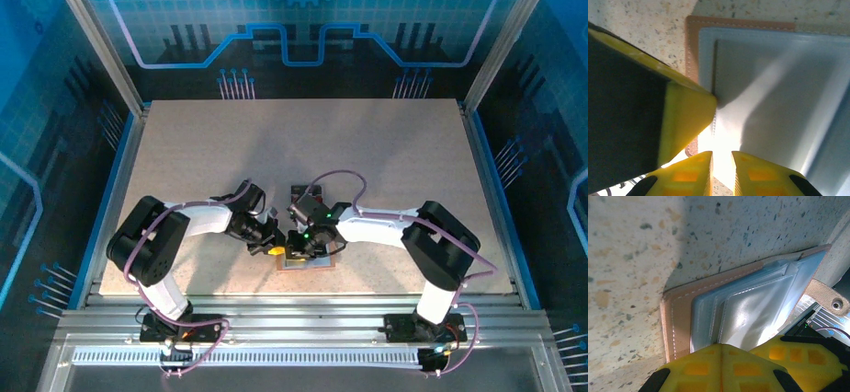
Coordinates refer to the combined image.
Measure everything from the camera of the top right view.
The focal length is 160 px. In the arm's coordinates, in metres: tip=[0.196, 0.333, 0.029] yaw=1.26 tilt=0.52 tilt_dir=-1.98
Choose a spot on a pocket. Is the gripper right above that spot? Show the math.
Pocket: at (772, 102)
Going straight down, the gripper lands at: (730, 148)
Gap right in the picture ~ 0.023 m
Gap up in the picture ~ 0.038 m
Picture right, in the arm's axes = (cos(yaw), sin(yaw)) = (cos(1.26), sin(1.26)) = (0.306, 0.952)
Picture up, in the arm's axes = (-sin(yaw), cos(yaw)) = (-0.952, 0.306)
Move = gap right * picture right + gap up * picture up = 0.023 * (0.306, 0.952) + 0.038 * (-0.952, 0.306) = (-0.029, 0.034) m
Goal = tip + move = (0.196, 0.333) + (-0.029, 0.034) = (0.167, 0.367) m
Distance to move = sqrt((-0.029)**2 + 0.034**2) = 0.045 m
Lined up (within 0.02 m)? 0.045 >= 0.02, so no
